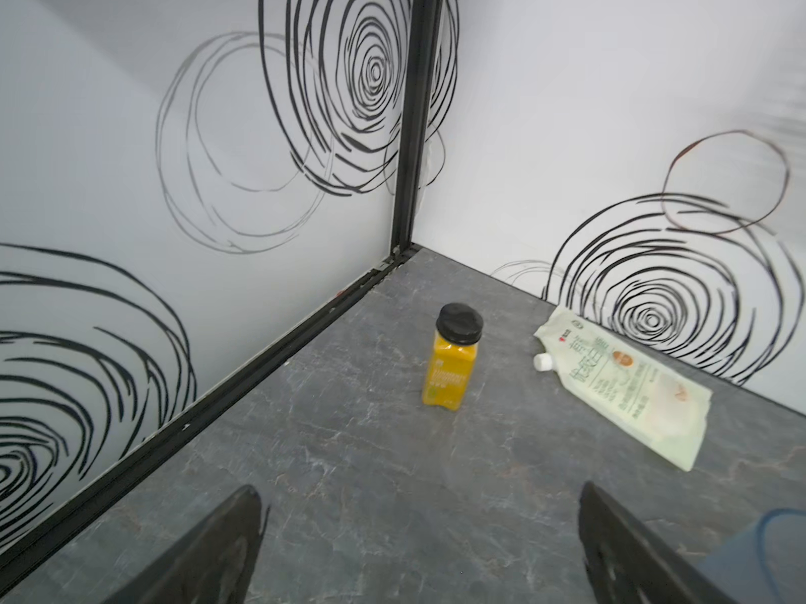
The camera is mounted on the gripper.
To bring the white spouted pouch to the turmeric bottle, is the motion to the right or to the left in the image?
Left
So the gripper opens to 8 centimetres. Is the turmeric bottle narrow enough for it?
Yes
